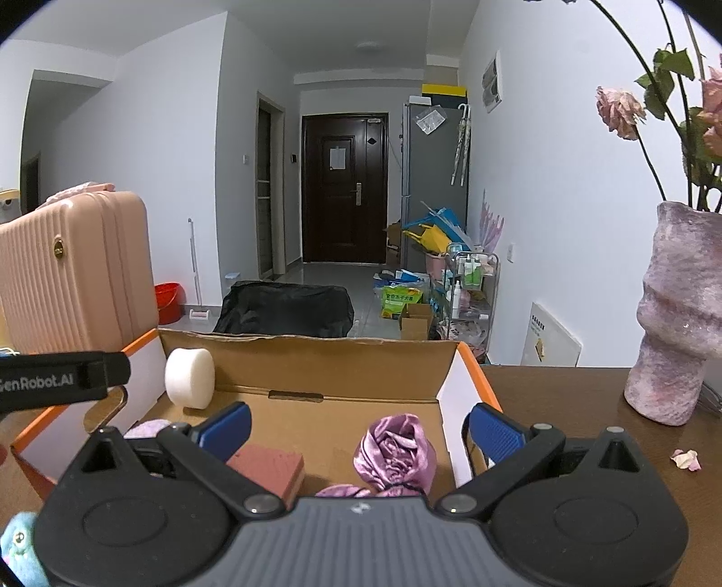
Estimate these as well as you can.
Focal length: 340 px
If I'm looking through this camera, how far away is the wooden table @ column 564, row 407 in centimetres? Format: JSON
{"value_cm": 32}
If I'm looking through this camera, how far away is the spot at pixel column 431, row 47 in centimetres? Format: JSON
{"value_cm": 247}
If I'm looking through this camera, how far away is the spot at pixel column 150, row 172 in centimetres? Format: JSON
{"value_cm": 228}
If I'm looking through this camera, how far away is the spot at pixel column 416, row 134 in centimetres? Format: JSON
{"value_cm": 245}
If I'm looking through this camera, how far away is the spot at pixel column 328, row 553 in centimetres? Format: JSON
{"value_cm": 4}
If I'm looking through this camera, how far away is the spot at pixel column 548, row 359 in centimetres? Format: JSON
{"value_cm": 105}
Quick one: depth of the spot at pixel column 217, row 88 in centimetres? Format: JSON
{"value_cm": 200}
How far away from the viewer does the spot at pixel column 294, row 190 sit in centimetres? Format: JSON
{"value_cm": 425}
